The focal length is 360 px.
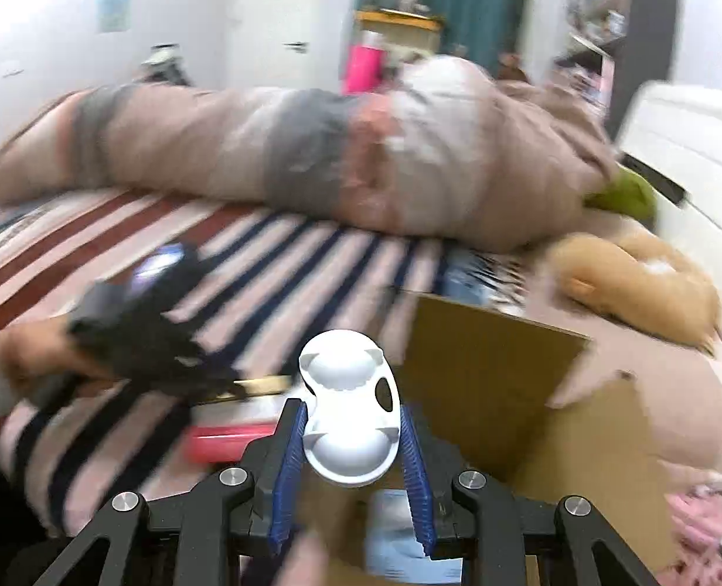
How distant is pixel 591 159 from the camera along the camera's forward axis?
0.55 meters

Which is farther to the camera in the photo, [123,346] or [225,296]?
[225,296]

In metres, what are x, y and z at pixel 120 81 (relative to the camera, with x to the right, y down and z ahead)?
(-1.747, -1.629, 1.892)

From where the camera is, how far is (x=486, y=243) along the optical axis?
0.68 metres

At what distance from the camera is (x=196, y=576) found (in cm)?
4.3

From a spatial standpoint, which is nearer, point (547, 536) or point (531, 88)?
point (547, 536)

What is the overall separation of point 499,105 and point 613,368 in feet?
1.48

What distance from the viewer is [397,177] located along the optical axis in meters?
0.60

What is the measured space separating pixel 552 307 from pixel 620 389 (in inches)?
11.98

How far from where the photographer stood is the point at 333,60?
2665 mm

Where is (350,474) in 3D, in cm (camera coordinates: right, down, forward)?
(-0.3, 5.5, 10.1)

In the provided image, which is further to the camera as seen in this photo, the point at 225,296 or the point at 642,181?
the point at 642,181

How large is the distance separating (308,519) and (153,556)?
0.24m

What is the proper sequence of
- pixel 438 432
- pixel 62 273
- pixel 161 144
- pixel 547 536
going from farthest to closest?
pixel 161 144 > pixel 62 273 > pixel 438 432 > pixel 547 536

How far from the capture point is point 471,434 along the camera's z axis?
0.28 meters

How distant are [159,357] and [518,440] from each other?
0.997ft

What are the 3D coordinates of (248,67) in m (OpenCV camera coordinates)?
(-1.044, -2.192, 2.847)

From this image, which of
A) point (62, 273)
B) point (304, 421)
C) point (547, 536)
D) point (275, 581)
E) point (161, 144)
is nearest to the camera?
point (547, 536)

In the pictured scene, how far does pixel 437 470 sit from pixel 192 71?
11.657 feet

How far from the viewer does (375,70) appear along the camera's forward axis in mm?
2326

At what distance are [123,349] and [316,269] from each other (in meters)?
0.37

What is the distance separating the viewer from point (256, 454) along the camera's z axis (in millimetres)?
85

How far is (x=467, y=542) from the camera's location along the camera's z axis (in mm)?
61
